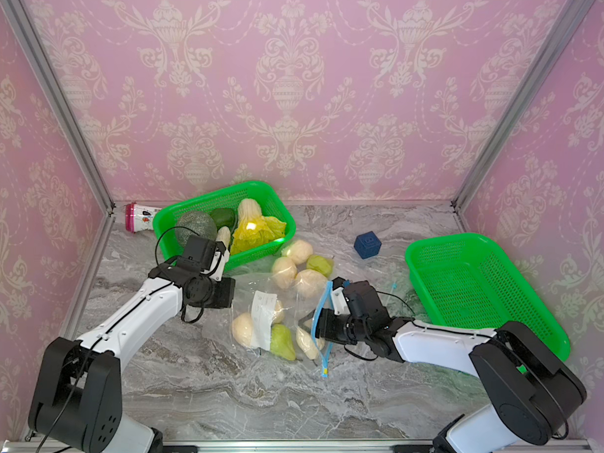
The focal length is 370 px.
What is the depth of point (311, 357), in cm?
86.6
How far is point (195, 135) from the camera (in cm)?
105.7
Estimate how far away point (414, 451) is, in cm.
77.4
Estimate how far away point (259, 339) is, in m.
0.859
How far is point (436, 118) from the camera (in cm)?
101.4
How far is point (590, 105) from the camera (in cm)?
77.5
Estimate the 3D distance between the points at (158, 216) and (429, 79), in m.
0.812
